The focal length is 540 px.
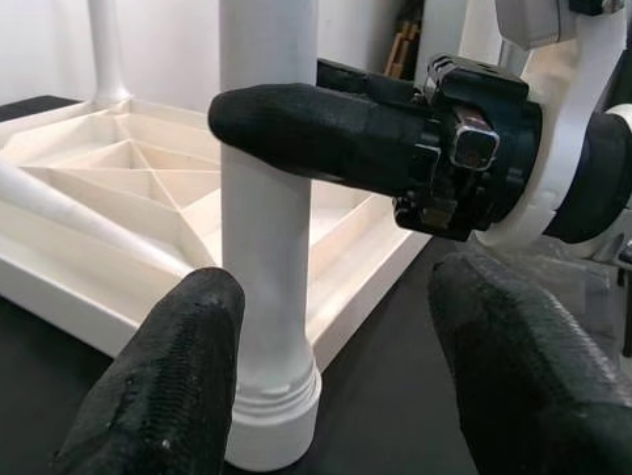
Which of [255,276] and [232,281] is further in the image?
[255,276]

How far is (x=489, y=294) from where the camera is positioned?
79 millimetres

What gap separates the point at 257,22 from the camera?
0.184 m

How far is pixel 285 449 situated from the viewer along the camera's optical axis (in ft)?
0.872

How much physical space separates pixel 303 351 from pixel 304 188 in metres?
0.092

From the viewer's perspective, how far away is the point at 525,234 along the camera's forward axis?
19.0 centimetres

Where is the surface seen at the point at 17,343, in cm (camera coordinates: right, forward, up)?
(-18.9, 33.5, -6.7)

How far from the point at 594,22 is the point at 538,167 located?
0.046 meters

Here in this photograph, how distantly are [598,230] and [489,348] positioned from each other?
0.468 feet

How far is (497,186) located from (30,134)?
548 mm

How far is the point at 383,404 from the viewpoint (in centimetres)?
31.5

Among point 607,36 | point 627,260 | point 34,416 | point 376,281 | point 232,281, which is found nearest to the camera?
point 232,281

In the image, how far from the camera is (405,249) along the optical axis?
1.370 ft

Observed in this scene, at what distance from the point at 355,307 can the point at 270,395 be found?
0.111 m

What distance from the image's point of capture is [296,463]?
0.909ft

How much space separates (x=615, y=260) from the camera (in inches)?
7.98

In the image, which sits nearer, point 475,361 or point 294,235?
point 475,361

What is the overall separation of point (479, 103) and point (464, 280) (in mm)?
110

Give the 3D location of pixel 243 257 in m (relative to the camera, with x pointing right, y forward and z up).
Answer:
(-0.031, 0.226, -0.008)

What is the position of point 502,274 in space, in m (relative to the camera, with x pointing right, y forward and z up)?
(0.029, 0.083, -0.006)

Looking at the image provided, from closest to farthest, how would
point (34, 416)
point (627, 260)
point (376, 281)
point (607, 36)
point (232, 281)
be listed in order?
1. point (232, 281)
2. point (607, 36)
3. point (627, 260)
4. point (34, 416)
5. point (376, 281)

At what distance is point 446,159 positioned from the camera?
177mm

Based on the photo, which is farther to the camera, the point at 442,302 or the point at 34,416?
the point at 34,416
